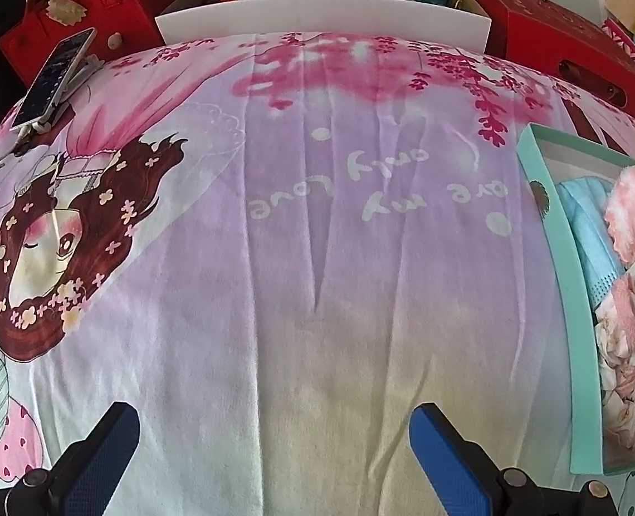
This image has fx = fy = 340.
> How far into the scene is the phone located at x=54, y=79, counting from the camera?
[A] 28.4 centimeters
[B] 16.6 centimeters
[A] 28.4 centimeters
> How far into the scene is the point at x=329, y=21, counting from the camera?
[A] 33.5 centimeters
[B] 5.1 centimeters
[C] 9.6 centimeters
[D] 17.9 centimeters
[A] 33.5 centimeters
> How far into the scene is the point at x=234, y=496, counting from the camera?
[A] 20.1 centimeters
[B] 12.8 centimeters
[B] 12.8 centimeters
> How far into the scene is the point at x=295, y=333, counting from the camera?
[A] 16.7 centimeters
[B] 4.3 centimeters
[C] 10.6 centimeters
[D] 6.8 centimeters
[A] 16.7 centimeters
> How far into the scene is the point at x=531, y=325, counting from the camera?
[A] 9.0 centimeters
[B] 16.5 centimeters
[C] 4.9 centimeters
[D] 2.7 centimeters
[B] 16.5 centimeters
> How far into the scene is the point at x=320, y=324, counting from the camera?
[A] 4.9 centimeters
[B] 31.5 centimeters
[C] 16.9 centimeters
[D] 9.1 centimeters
[C] 16.9 centimeters
